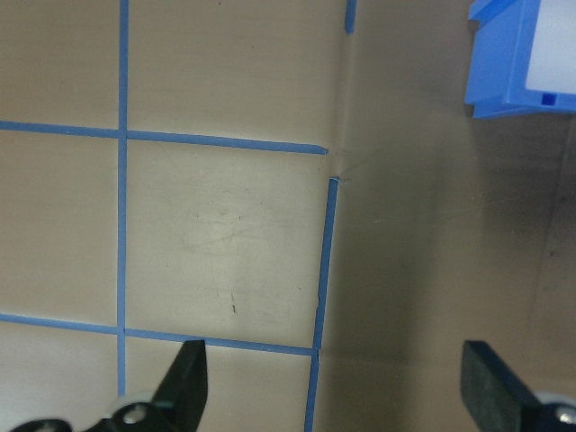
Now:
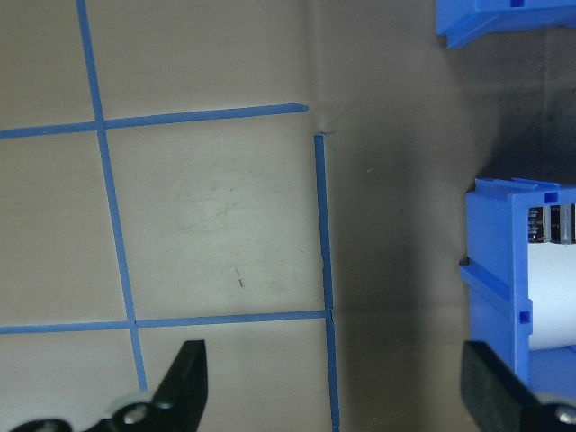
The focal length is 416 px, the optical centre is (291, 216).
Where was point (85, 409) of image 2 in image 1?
[61, 405]
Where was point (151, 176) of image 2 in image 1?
[164, 192]
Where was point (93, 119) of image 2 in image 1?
[116, 127]
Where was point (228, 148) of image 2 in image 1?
[243, 177]
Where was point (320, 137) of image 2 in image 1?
[335, 181]
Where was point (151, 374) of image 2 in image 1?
[132, 383]
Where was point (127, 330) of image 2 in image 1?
[115, 336]
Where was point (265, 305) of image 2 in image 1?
[255, 334]
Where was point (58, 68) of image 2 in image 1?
[90, 73]
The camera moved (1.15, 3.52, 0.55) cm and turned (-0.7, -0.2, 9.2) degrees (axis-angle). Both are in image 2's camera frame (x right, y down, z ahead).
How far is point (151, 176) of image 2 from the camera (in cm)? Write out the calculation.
Match in image 1: (164, 192)
Lens distortion: small
With the camera's turn undone = (164, 192) rotated by (0.7, 0.2, -9.2) degrees = (163, 207)
Shift in y = 207 - 176 = 31 px
Pixels from centre = 207 - 216 = -9 px
Depth = (focal length × move down - pixels from centre × move ahead) / shift = (416 × 3.52 - (-9) × 0.55) / 31 = (1464.32 - (-4.95)) / 31 = 1469.27 / 31 = 47.4 cm
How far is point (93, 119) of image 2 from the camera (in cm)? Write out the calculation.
Match in image 1: (116, 127)
Lens distortion: small
With the camera's turn undone = (116, 127) rotated by (0.7, 0.2, -9.2) degrees = (105, 151)
Shift in y = 151 - 119 = 32 px
Pixels from centre = 151 - 216 = -65 px
Depth = (focal length × move down - pixels from centre × move ahead) / shift = (416 × 3.52 - (-65) × 0.55) / 32 = (1464.32 - (-35.75)) / 32 = 1500.07 / 32 = 46.9 cm
